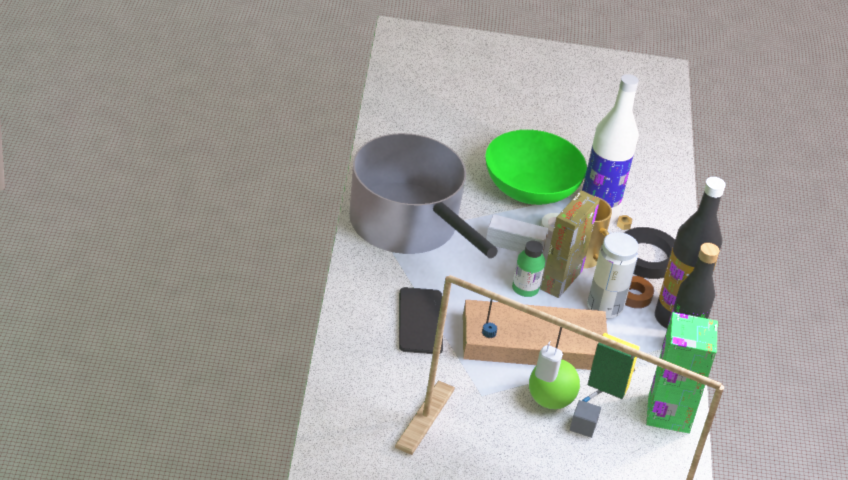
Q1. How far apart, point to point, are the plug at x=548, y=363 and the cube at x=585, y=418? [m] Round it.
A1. Approx. 0.2 metres.

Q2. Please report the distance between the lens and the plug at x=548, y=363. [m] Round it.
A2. Approx. 2.4 metres.

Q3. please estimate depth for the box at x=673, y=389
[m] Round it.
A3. Approx. 2.6 metres.

